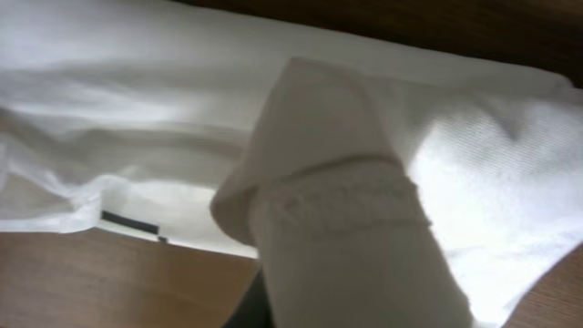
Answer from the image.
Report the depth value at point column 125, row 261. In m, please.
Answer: Approximately 0.216 m.
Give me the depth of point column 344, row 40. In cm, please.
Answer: 12.4 cm, roughly.
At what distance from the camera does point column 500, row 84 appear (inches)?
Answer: The camera is 4.8 in from point column 500, row 84.
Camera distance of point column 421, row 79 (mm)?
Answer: 125 mm or so.
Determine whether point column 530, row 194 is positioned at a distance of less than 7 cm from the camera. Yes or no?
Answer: No.
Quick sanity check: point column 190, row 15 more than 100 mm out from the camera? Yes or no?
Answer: Yes.
